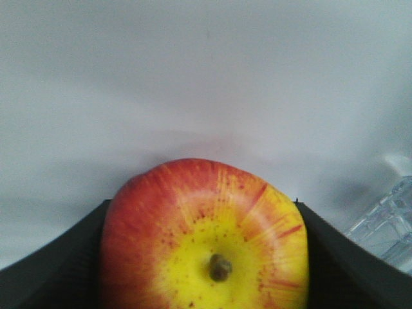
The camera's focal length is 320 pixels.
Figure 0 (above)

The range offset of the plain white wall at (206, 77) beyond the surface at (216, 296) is 25 millimeters.
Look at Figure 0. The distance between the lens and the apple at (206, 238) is 95 millimeters.
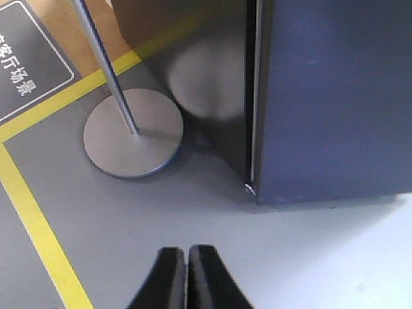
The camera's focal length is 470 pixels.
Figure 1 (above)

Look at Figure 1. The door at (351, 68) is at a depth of 666 millimeters.
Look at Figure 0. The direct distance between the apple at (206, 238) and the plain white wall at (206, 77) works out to 57 millimeters.
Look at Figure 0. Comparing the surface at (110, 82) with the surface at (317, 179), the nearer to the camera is the surface at (110, 82).
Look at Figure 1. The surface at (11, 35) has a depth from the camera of 1470 millimeters.
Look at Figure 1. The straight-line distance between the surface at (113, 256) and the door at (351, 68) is 727 millimeters.
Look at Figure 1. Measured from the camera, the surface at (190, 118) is 1256 millimeters away.
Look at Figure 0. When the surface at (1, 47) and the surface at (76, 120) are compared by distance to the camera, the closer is the surface at (1, 47).
